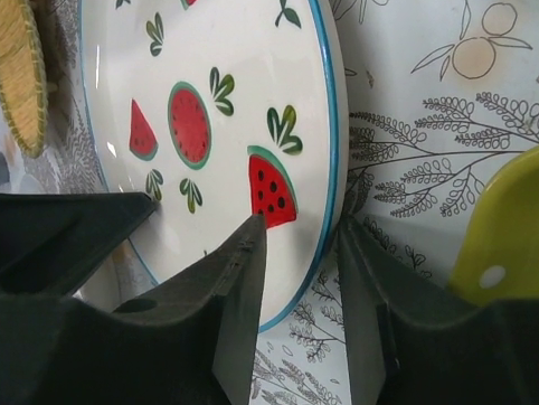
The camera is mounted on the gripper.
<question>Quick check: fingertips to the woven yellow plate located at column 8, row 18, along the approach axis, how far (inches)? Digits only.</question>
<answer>11.1</answer>
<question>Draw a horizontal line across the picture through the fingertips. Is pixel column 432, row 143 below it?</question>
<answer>no</answer>
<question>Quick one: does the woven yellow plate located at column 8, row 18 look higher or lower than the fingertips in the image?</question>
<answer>higher</answer>
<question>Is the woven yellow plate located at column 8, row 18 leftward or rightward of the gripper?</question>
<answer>left</answer>
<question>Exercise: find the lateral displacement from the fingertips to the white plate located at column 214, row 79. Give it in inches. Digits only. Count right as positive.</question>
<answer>-1.5</answer>
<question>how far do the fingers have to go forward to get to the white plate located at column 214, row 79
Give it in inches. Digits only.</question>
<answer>2.7</answer>
